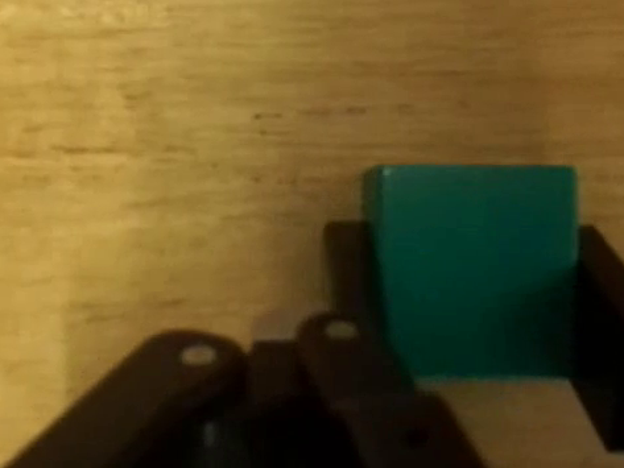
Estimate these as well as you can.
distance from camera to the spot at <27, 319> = 17.5 cm
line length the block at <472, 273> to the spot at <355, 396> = 4.9 cm
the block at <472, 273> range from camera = 15.2 cm
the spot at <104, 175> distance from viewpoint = 17.4 cm
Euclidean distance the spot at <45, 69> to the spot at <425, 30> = 7.0 cm
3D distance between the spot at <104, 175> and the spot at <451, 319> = 6.7 cm
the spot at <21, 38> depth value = 17.3 cm
